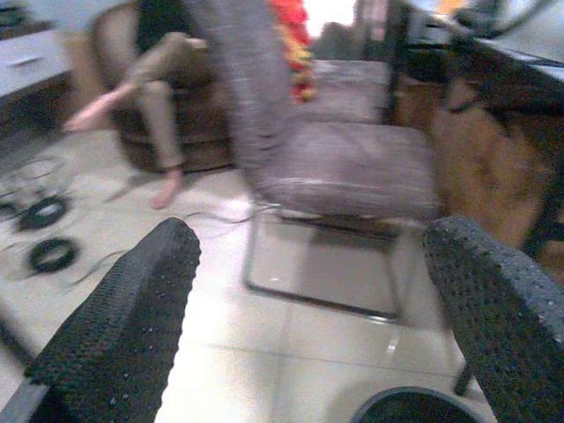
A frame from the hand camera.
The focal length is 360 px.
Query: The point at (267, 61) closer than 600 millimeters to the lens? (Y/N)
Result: N
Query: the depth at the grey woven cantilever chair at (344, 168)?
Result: 860 millimeters
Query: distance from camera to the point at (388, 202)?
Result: 796 millimeters
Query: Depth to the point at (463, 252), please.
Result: 81 millimeters
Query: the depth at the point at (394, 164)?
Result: 872 millimeters
